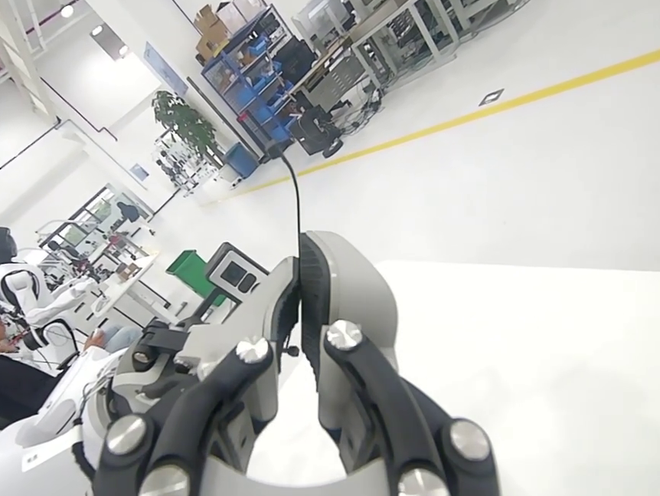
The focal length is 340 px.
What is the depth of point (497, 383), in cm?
32.0
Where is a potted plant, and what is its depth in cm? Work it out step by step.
Pixel: (178, 118)
Edges: (152, 100), (216, 145)
Size in pixels = sqrt((216 - 152)**2 + (145 - 100)**2) = 78 px
True size ~ 117.8 cm
Distance from the camera = focal length * true size / size in pixels = 340 * 117.8 / 78 = 513.5 cm
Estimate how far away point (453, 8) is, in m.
3.238
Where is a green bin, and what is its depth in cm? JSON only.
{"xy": [187, 267], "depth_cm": 253.9}
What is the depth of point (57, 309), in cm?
232.6
